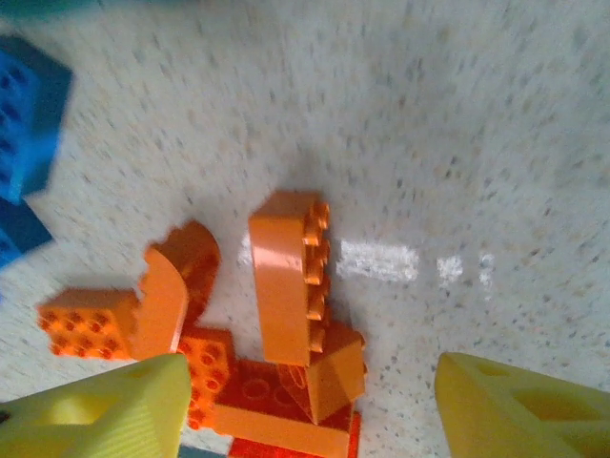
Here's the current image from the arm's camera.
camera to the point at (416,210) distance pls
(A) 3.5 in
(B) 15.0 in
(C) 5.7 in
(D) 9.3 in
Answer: (C)
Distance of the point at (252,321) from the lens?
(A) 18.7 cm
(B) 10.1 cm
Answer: (A)
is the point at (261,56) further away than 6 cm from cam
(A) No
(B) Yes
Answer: (B)
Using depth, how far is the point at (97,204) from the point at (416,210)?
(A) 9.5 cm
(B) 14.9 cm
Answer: (B)
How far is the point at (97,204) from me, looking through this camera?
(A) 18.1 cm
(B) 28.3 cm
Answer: (A)
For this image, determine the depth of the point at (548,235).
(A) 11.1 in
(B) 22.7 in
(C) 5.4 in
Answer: (C)
